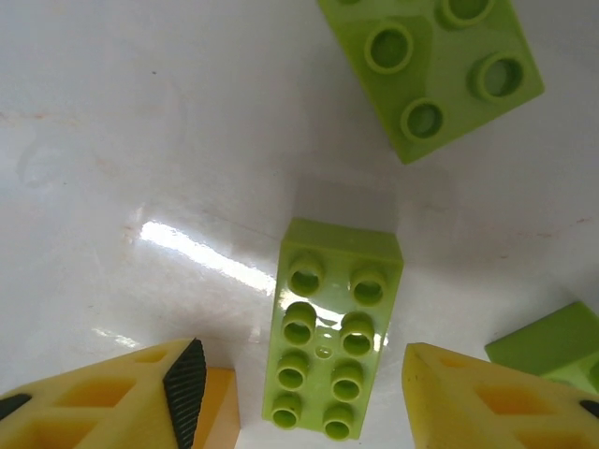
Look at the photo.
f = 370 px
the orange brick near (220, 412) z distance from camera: 12.2 centimeters.
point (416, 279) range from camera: 11.3 centimeters.
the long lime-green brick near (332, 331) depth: 10.2 centimeters.
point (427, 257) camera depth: 11.0 centimeters.
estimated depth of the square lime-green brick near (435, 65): 7.5 centimeters.
